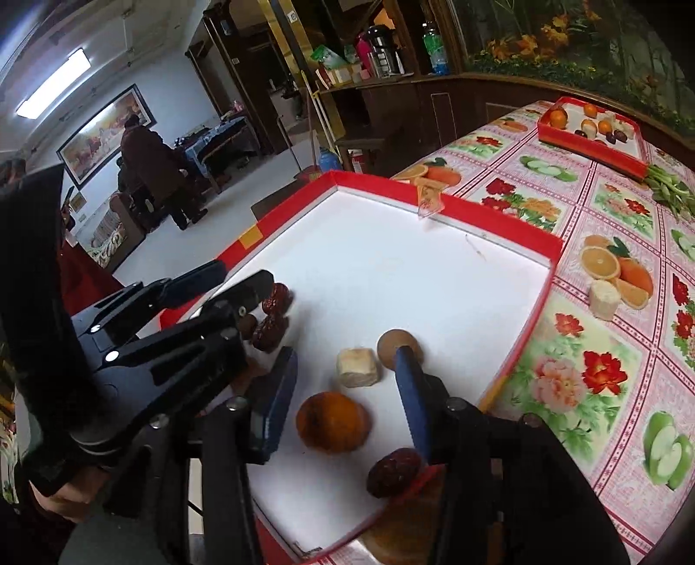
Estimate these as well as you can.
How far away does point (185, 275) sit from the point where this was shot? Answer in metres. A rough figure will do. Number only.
0.16
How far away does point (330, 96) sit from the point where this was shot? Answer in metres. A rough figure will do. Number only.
1.58
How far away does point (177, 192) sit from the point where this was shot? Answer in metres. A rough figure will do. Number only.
2.40
